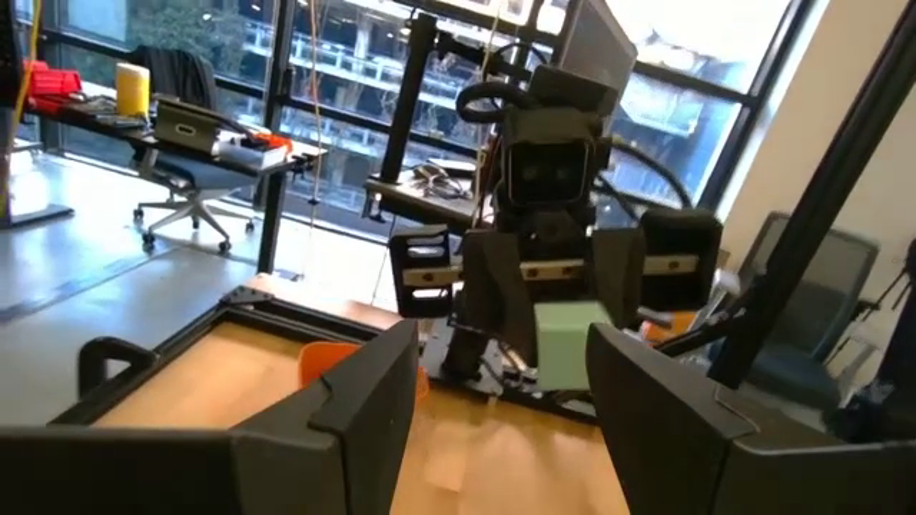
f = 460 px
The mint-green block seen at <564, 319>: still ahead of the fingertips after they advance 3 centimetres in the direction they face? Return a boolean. True
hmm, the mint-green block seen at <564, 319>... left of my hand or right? For the mint-green block seen at <564, 319>, it's right.
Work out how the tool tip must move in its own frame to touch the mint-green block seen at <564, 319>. The gripper should go 3.3 centimetres right, 3.5 centimetres down and 8.1 centimetres forward.
